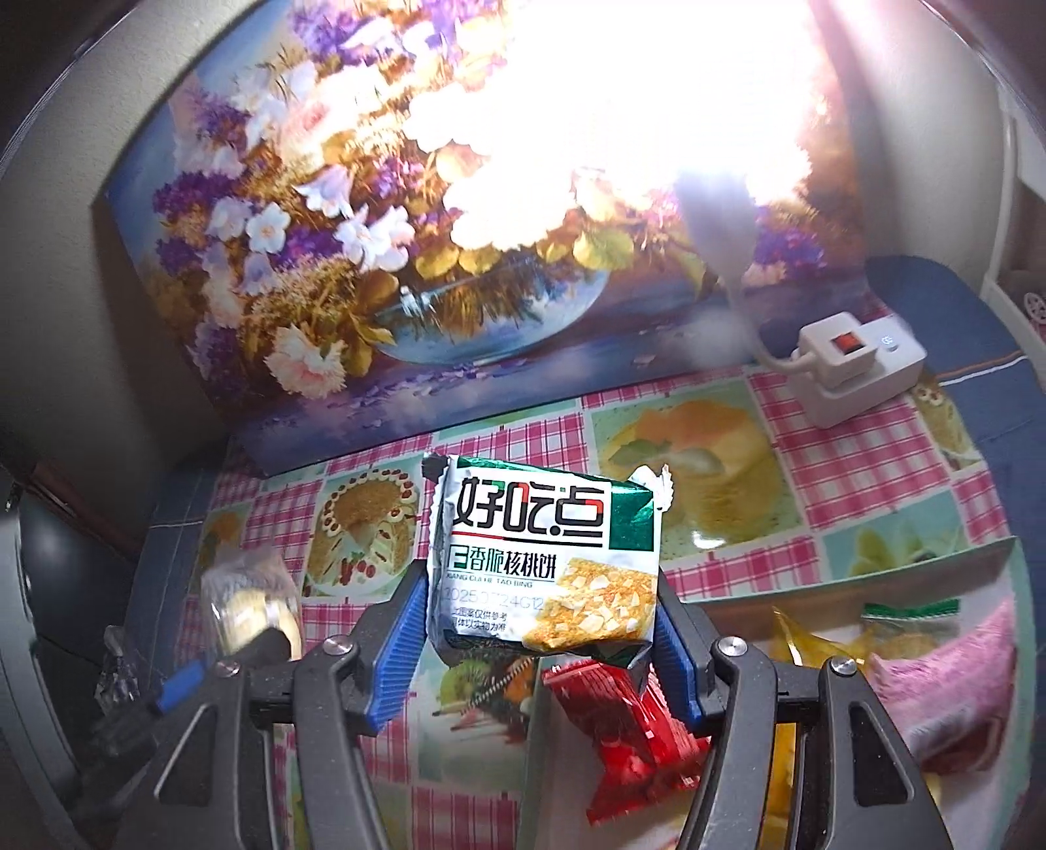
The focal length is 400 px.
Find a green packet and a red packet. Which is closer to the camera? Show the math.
Green packet: at (542, 561), depth ≈ 10.0 cm
Red packet: at (648, 754), depth ≈ 12.2 cm
Depths: 10.0 < 12.2
Closer to the camera: green packet
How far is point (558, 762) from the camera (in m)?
0.16
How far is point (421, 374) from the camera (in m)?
0.29
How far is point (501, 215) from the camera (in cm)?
20.8
